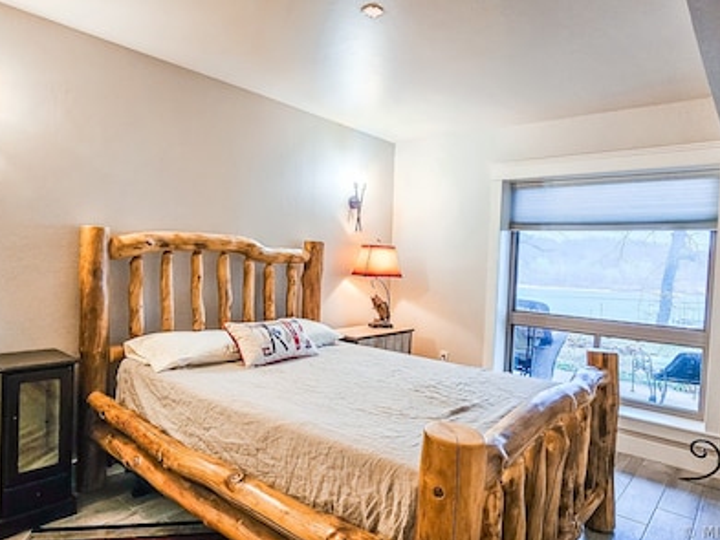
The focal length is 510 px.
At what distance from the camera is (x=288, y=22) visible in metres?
2.35

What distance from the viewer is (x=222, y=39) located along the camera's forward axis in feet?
8.43

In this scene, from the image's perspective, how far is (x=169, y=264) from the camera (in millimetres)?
2906

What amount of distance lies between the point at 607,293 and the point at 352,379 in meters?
2.26

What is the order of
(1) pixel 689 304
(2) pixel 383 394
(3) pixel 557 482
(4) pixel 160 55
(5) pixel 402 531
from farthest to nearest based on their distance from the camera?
(1) pixel 689 304, (4) pixel 160 55, (2) pixel 383 394, (3) pixel 557 482, (5) pixel 402 531

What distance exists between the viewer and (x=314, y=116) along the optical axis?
383cm

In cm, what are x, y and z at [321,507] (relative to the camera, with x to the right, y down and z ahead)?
(-13, 78, 165)

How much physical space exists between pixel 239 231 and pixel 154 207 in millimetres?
609

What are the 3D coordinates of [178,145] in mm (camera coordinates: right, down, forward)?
(-1103, -754, 3020)

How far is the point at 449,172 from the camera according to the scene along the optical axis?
4.29m

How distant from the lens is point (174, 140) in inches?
118

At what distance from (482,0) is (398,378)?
1.74 metres

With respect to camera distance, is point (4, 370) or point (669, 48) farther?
point (669, 48)

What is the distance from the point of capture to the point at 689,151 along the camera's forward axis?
3.23 m

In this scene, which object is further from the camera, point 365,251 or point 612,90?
point 365,251

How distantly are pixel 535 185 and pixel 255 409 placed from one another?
2959 mm

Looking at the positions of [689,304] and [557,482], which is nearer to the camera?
[557,482]

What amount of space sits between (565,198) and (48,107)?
3.41 m

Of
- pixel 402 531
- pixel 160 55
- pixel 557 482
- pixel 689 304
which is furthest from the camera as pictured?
pixel 689 304

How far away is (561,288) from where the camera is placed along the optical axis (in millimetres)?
3973

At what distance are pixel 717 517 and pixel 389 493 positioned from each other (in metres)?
2.22

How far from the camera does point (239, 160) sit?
335 centimetres

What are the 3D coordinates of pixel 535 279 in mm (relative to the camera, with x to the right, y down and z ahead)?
(1398, 74, 4107)
